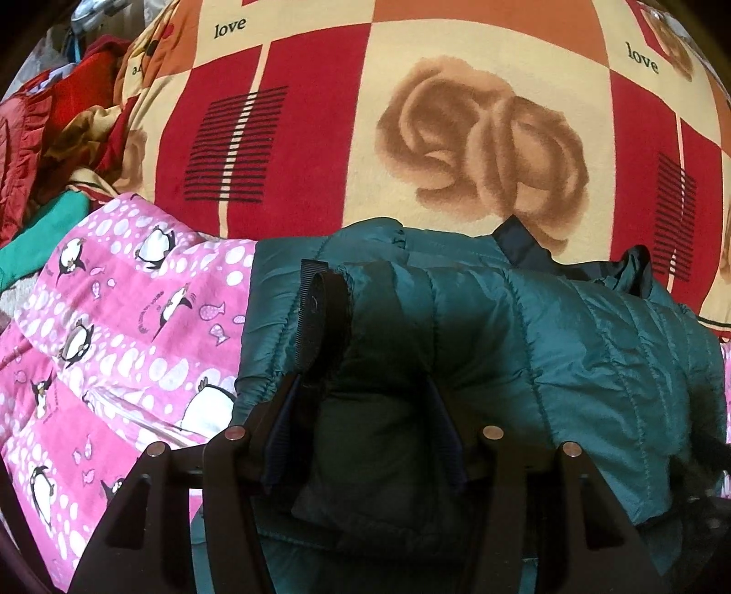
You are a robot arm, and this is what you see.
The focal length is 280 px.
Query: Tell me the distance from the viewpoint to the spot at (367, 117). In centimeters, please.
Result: around 20.9 centimeters
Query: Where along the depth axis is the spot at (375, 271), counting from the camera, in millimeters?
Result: around 118 millimeters
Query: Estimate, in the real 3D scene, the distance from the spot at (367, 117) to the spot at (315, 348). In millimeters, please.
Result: around 213 millimeters
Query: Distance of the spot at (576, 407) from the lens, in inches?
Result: around 3.7 inches
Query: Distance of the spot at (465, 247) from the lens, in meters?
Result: around 0.196 meters
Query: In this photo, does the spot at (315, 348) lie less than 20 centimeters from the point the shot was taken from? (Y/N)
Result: Y
